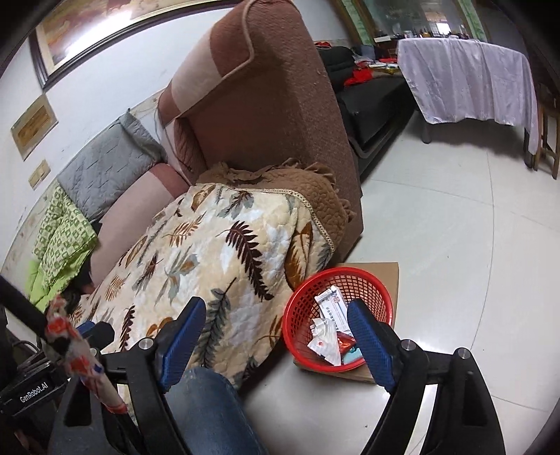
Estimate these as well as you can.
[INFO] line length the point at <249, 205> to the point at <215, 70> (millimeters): 411
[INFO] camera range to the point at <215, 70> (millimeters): 439
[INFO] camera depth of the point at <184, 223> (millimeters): 673
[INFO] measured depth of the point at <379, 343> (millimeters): 76
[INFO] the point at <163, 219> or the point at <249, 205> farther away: point at <163, 219>
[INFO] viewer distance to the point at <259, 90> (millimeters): 475
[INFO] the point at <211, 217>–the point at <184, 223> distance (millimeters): 137
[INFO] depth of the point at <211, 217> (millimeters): 603
